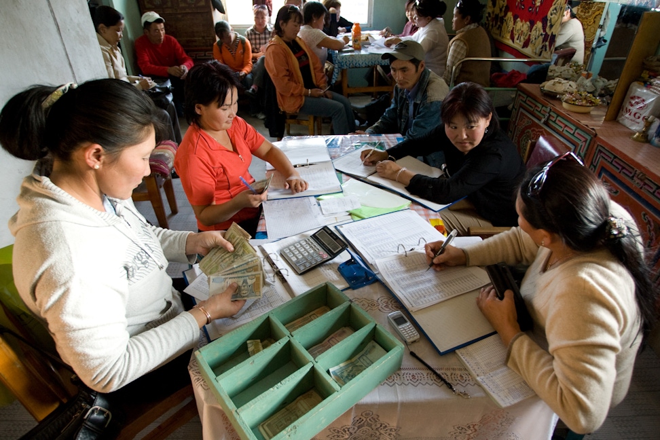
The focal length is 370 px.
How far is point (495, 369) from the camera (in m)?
0.917
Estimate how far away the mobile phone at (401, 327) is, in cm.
101.8
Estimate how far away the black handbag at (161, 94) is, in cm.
362.1
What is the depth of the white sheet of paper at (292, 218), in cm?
159.9
